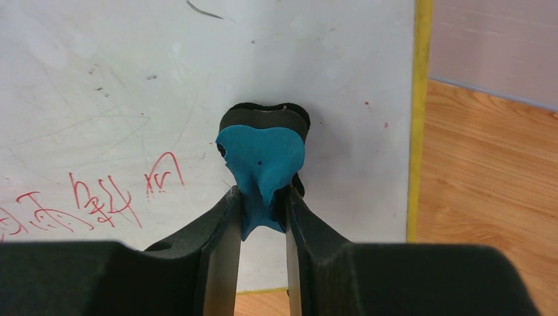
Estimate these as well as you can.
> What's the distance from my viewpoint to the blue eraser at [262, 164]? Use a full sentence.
The blue eraser at [262, 164] has a depth from the camera of 122 millimetres.
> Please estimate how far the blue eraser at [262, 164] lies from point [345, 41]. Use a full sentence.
Measured point to point, the blue eraser at [262, 164] and point [345, 41] are 60 millimetres apart.
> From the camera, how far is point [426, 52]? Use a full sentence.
Point [426, 52] is at a depth of 111 millimetres.
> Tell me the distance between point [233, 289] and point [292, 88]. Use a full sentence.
The Euclidean distance from point [233, 289] to point [292, 88] measures 87 millimetres.
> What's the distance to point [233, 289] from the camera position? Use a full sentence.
Point [233, 289] lies at roughly 110 millimetres from the camera.
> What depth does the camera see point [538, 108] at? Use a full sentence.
The depth at point [538, 108] is 273 millimetres.
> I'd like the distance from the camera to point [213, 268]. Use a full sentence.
Along the camera's viewing axis, point [213, 268] is 72 millimetres out.
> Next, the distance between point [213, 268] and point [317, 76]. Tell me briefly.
Straight-line distance, point [213, 268] to point [317, 76]: 87 millimetres.
